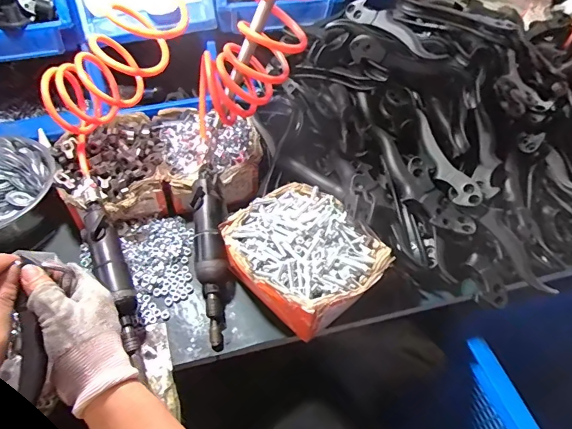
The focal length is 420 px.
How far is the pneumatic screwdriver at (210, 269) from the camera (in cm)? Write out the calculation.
Opposite edges: (203, 164), (219, 351)
Real size across the view ≈ 23.8 cm
Size in pixels = sqrt((219 - 203)^2 + (351 - 164)^2) = 188 px
Depth = focal length * real size / size in pixels = 420 * 23.8 / 188 = 53.2 cm
